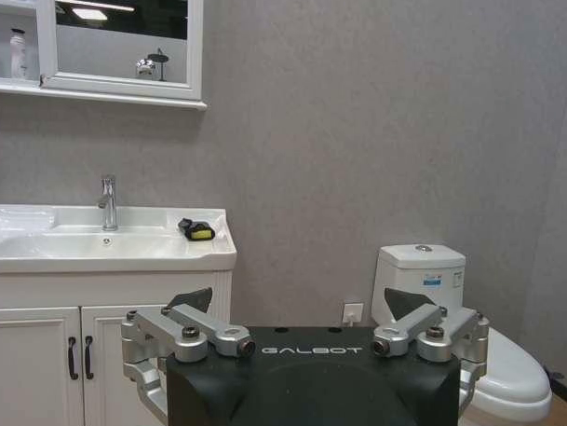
### Judging by depth only, is the point at <205, 75> nearer to the viewer than the point at <407, 148>?
yes

### Please compare the point at <23, 280> and the point at <31, 234> and say which is nearer to the camera. Use a full sentence.
Of the point at <31, 234> and the point at <23, 280>, the one nearer the lens is the point at <23, 280>.

### Estimate the camera's range to the point at <190, 199>. Measure in m. Use a full sentence.
The point at <190, 199> appears at a camera distance of 1.38 m.

### What's the z-distance of the point at <258, 158> from the camera (m)? Use a full sentence.
From the lens, the point at <258, 158> is about 1.40 m away.

### How far away from the viewer does the point at <532, 25> sit (m)? Use a full sentence.
Along the camera's viewing axis, the point at <532, 25> is 1.56 m out.

### What is the true 3D distance from the point at <258, 158> to the point at <23, 280> (m)? Use a full sentence.
The point at <23, 280> lies at a distance from the point at <258, 158> of about 0.84 m.

